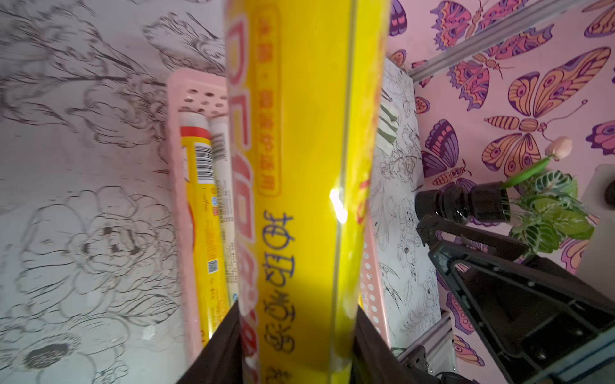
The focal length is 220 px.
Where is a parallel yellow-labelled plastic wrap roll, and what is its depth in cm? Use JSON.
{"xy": [306, 51], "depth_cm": 4.7}
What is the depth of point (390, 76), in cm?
62.2
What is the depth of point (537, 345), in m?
0.125
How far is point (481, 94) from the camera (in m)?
0.619
